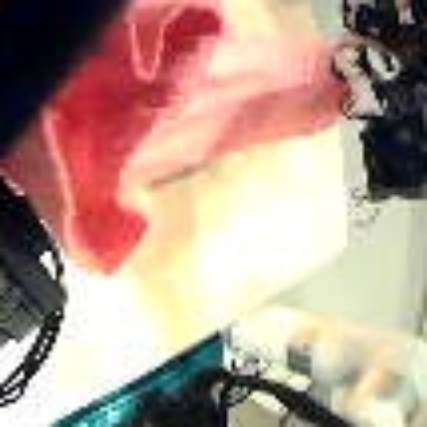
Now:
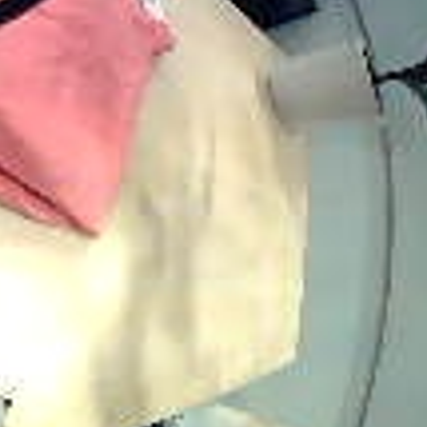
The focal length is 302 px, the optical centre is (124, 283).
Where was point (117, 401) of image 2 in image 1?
[168, 320]
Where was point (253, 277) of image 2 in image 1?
[288, 169]
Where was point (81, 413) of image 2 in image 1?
[136, 338]
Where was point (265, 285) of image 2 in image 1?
[303, 175]
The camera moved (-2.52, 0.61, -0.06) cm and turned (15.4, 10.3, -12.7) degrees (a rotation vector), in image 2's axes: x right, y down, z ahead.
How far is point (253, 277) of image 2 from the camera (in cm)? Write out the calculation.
Match in image 1: (288, 169)
Lens distortion: too large to triangulate
Estimated depth ≈ 52.4 cm
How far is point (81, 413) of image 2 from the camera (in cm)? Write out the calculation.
Match in image 1: (136, 338)
Lens distortion: too large to triangulate
Estimated depth ≈ 33.4 cm
